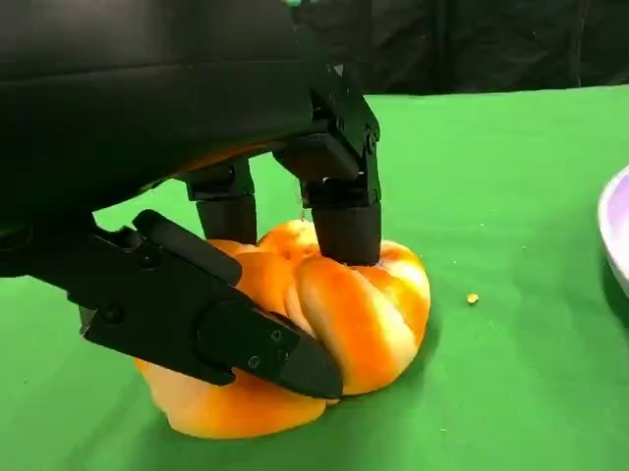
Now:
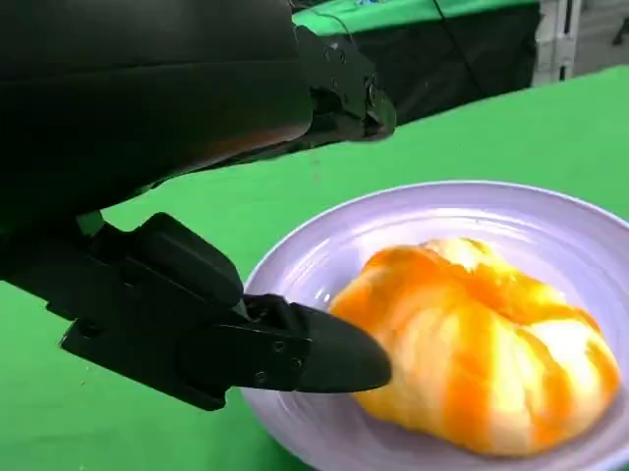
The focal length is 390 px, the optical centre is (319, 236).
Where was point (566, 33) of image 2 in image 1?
out of view
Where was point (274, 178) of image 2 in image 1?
[512, 112]
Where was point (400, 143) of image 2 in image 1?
out of view
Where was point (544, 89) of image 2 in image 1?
out of view
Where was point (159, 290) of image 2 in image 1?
on the gripper
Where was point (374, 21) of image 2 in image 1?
out of view
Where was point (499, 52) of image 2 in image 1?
out of view
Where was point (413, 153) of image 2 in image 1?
out of view
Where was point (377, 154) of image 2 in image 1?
out of view
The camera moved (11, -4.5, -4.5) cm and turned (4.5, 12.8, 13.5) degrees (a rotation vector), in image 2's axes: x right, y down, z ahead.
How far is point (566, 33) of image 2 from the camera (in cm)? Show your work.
Same point in image 1: out of view, so can't triangulate
Depth ≈ 77.1 cm
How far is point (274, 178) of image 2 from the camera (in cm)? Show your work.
Same point in image 1: (512, 112)
Lens distortion: small
Corrected for the turn = (512, 112) rotated by (-4.5, -12.8, -13.5) degrees = (384, 124)
Parallax in x = 384 − 274 = 110 px
Pixels from centre = 384 − 319 = 65 px
Depth = (focal length × move right − pixels from centre × move ahead) / parallax = (390 × 11 − 65 × (-4.5)) / 110 = (4290 − (-292.5)) / 110 = 4582.5 / 110 = 41.7 cm
